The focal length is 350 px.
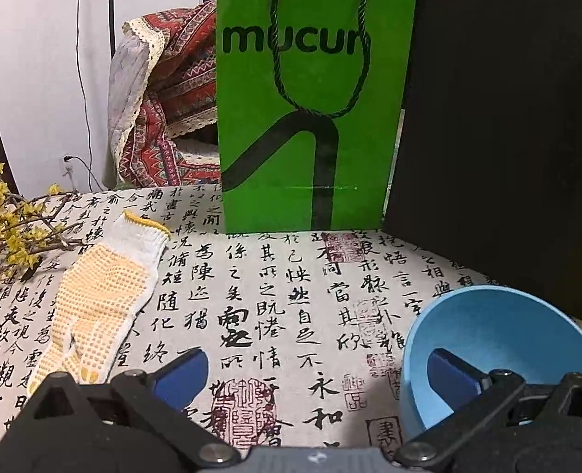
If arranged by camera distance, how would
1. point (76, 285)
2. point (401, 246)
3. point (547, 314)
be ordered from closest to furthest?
1. point (547, 314)
2. point (76, 285)
3. point (401, 246)

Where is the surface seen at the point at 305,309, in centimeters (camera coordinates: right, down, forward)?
(1.1, 6.0, 28.3)

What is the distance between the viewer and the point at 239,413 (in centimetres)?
20.6

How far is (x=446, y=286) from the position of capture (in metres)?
0.31

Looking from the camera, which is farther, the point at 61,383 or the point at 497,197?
the point at 497,197

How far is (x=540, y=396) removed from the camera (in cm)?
7.3

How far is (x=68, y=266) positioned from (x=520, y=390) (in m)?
0.39

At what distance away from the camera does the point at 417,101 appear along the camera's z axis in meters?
0.28

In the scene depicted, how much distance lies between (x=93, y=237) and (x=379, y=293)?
32.4cm

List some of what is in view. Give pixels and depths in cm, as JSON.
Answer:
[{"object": "calligraphy-print tablecloth", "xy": [275, 292], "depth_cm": 30.0}, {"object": "green paper bag", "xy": [312, 111], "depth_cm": 29.7}, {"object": "light blue bowl", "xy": [507, 329], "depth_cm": 20.3}, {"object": "dotted work glove", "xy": [100, 296], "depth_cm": 26.2}, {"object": "black bag", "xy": [530, 134], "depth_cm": 23.4}]

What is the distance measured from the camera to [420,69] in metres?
0.27

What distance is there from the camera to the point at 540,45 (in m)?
0.19

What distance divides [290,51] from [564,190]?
26.6cm

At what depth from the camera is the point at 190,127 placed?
850 millimetres

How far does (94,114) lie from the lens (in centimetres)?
148.5

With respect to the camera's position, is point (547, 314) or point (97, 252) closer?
point (547, 314)

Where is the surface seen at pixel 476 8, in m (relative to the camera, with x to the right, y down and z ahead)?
(0.148, -0.196, 0.212)

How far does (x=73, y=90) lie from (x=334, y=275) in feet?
5.40
